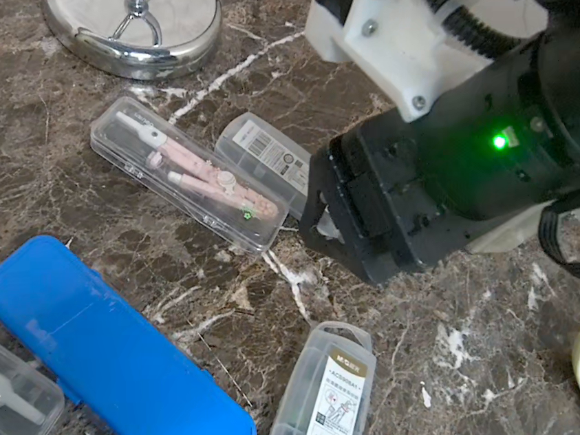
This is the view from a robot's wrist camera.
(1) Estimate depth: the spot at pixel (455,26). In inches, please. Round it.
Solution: 9 in
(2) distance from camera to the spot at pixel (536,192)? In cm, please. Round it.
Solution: 19 cm
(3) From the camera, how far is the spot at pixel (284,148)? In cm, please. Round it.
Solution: 34 cm
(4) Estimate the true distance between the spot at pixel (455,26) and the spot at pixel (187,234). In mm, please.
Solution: 177 mm
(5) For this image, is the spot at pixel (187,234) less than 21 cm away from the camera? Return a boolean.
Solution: false
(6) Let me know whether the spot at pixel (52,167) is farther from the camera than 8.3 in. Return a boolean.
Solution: true
